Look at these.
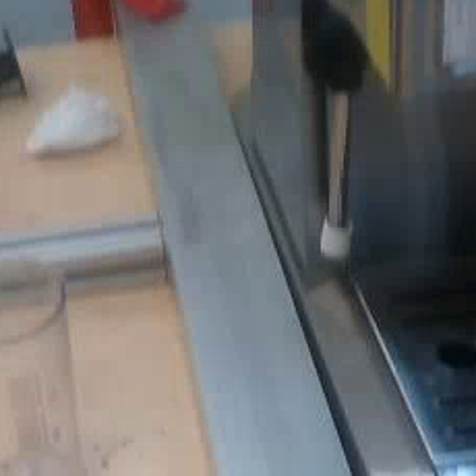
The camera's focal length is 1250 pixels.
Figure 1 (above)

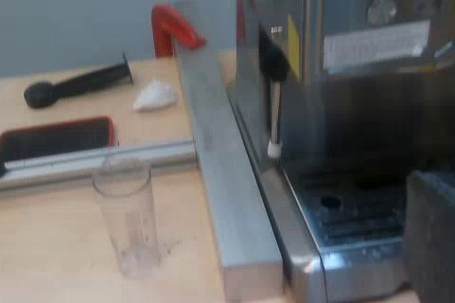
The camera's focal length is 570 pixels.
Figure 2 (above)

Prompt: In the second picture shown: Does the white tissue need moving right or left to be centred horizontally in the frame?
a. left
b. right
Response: b

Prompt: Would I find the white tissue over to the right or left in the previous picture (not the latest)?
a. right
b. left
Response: b

